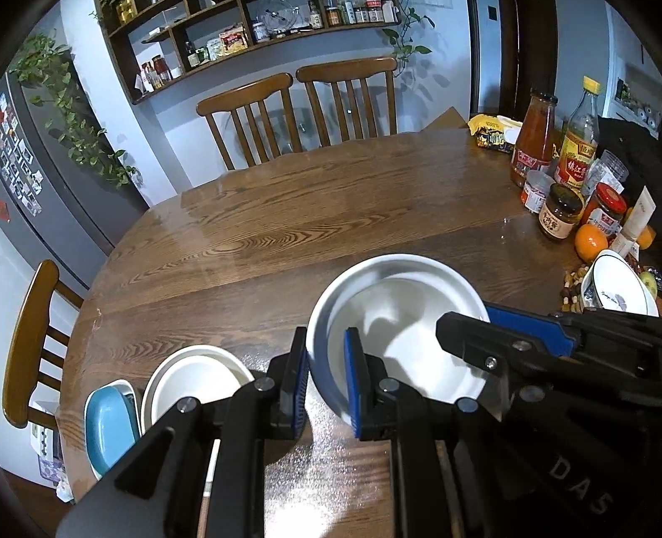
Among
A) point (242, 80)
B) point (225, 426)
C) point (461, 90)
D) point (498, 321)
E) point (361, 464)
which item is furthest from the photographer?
point (461, 90)

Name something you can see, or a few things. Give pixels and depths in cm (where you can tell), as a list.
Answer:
- orange (591, 241)
- white round bowl (406, 327): 13.6 cm
- wooden table (329, 206): 39.3 cm
- white plate (191, 381): 20.7 cm
- blue oblong dish (105, 423)

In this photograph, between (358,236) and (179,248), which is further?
(179,248)

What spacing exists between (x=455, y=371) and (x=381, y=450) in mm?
132

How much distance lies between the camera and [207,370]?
20.5 cm

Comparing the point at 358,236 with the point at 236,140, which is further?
the point at 236,140

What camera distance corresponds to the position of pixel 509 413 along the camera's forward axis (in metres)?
0.040

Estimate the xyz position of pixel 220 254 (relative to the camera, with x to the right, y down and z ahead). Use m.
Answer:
(-0.172, -0.022, 0.372)

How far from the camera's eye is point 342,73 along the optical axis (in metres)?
0.868

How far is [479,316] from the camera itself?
10.5cm

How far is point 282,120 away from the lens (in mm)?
1121

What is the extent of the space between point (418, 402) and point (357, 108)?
120.6 centimetres

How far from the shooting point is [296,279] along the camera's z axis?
1.036 ft

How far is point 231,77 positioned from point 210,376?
1.316 meters

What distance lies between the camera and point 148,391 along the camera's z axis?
188 mm

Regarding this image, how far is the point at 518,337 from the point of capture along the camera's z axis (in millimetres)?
71

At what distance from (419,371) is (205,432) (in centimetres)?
10.7

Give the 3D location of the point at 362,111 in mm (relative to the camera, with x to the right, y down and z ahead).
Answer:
(152, -753, 1052)
